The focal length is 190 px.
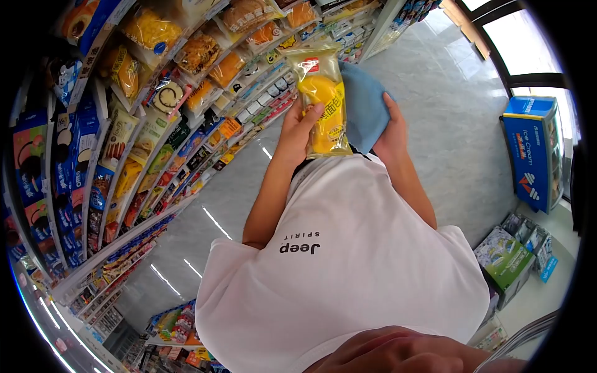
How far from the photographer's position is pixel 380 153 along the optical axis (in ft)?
1.16

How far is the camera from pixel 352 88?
321 millimetres

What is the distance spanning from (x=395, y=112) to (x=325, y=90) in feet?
0.47

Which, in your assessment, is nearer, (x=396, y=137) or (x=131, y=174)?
(x=396, y=137)

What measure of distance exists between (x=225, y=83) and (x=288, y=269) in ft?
1.80

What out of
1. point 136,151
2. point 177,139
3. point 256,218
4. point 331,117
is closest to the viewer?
point 331,117

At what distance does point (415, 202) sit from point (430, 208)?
56 mm

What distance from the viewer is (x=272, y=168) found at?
13.84 inches

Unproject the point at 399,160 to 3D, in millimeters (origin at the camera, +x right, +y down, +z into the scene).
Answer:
(208, -54, 331)

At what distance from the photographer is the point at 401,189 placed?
354 millimetres

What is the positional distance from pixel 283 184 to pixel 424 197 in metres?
0.31

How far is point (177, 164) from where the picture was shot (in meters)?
0.82

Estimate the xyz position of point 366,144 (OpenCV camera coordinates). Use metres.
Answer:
(0.148, -0.089, 0.360)

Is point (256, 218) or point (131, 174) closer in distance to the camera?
point (256, 218)

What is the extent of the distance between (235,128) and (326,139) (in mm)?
748

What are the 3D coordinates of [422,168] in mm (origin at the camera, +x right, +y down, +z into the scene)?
(1115, -176, 1373)

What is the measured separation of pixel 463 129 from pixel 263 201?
1.82 meters

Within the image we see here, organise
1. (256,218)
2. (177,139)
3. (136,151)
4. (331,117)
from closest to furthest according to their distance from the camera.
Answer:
(331,117), (256,218), (136,151), (177,139)

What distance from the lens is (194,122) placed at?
63.1 centimetres

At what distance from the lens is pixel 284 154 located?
33.0cm

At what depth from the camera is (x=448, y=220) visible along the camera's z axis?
131.1 cm

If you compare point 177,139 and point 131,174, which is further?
point 177,139

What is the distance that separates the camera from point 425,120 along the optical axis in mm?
1185
